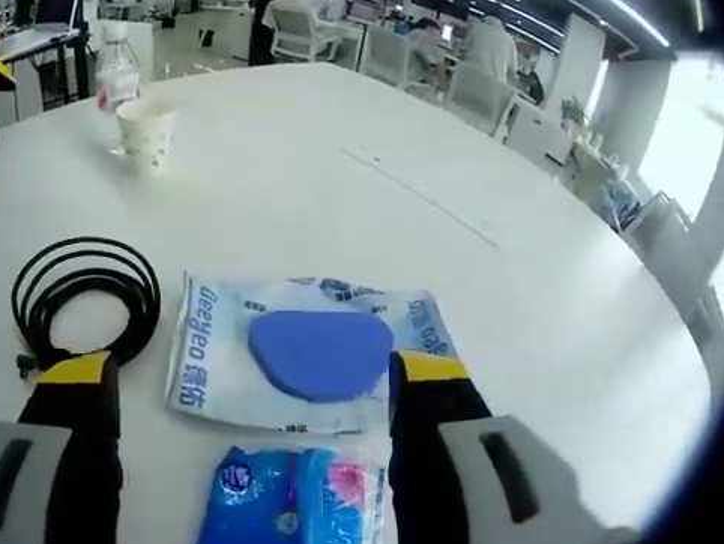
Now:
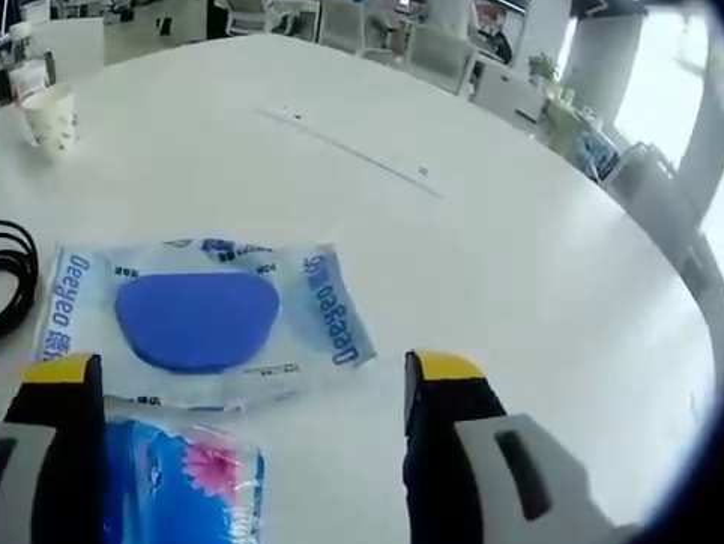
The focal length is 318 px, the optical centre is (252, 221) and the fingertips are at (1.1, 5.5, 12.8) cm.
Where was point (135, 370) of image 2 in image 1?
[278, 401]
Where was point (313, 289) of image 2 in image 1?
[417, 329]
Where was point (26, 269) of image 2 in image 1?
[136, 294]
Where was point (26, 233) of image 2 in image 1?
[139, 256]
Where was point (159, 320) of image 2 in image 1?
[293, 354]
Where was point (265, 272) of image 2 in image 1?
[378, 312]
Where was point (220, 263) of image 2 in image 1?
[338, 302]
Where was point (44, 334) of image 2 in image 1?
[180, 368]
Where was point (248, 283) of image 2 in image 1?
[365, 321]
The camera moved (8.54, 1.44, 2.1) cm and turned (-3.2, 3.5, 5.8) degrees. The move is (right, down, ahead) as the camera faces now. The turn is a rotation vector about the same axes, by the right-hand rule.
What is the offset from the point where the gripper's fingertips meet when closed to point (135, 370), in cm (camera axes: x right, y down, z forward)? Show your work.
Same point in image 1: (278, 401)
Lens distortion: too large to triangulate
Estimated depth: about 16.8 cm
Right of the camera: about -7.1 cm
Down from the camera: about 9.0 cm
From the fingertips = (right, down, depth) - fingertips = (-7.1, 9.0, 16.8) - (1.1, 5.5, 12.8) = (-8.2, 3.5, 4.0) cm
If I closed now, would that point be between the fingertips? no
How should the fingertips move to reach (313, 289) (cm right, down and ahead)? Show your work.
Same point in image 1: (417, 329)
Lens distortion: too large to triangulate
Estimated depth: about 21.5 cm
Right of the camera = (x - centre x) * depth / focal length = (313 - 252) * 21.5 / 318 = 4.1 cm
Down from the camera = (y - centre y) * depth / focal length = (289 - 221) * 21.5 / 318 = 4.6 cm
From the fingertips = (right, down, depth) - fingertips = (4.1, 4.6, 21.5) - (1.1, 5.5, 12.8) = (3.0, -0.9, 8.7) cm
If I closed now, would that point be between the fingertips? no
